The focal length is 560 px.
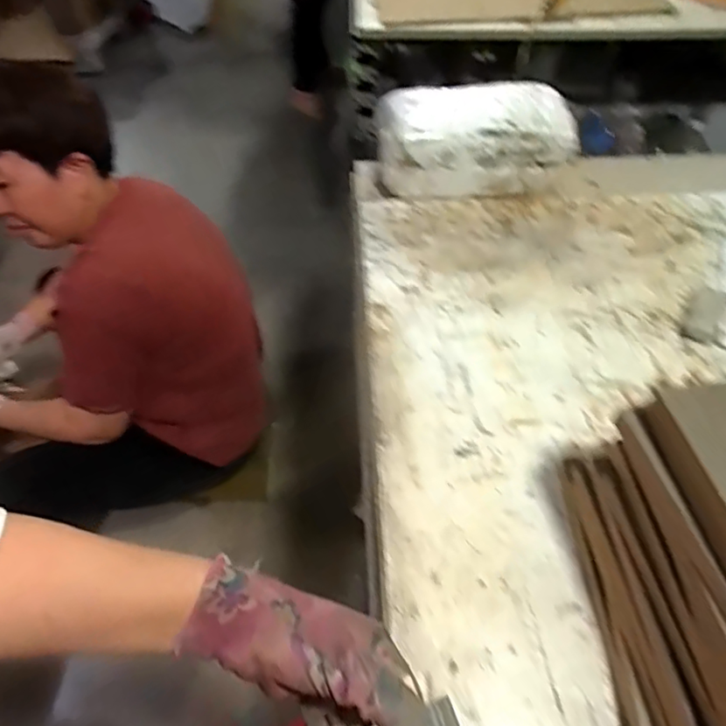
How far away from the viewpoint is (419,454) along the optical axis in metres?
0.523

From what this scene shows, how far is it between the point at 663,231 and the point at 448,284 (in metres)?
0.306

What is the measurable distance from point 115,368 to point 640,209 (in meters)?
0.847

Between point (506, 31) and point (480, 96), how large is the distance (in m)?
0.523

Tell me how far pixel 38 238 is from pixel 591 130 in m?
1.463

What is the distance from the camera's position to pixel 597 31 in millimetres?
1114

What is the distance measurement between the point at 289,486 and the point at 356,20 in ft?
3.877

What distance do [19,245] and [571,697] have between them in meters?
2.220

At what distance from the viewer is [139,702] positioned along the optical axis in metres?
1.171

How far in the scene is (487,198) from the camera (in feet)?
2.504

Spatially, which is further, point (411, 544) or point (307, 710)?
point (411, 544)

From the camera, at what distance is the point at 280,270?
98.82 inches

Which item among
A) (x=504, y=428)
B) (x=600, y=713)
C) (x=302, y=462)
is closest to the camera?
(x=600, y=713)

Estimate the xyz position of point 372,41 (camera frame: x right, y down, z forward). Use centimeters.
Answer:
(1.9, -68.0, 117.6)

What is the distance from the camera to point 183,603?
0.307m

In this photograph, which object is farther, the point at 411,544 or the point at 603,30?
the point at 603,30

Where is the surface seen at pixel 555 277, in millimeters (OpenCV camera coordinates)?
(232, -103, 668)

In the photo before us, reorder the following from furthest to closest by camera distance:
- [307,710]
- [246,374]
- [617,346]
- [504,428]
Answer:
[246,374]
[617,346]
[504,428]
[307,710]

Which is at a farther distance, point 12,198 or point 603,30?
point 603,30

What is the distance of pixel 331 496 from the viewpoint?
160.4cm

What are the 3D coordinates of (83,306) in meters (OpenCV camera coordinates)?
(-0.438, -0.088, 0.871)

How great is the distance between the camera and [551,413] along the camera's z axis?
55.0 centimetres

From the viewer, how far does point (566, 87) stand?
157.3cm
